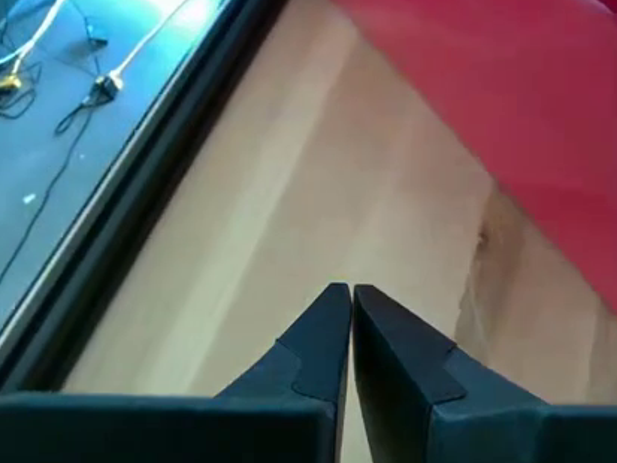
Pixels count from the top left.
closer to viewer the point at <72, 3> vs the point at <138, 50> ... The point at <138, 50>
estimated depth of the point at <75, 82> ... 2.00 m
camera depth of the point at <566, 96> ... 0.14 m
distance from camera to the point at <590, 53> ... 0.12 m
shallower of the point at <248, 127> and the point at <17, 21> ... The point at <248, 127>
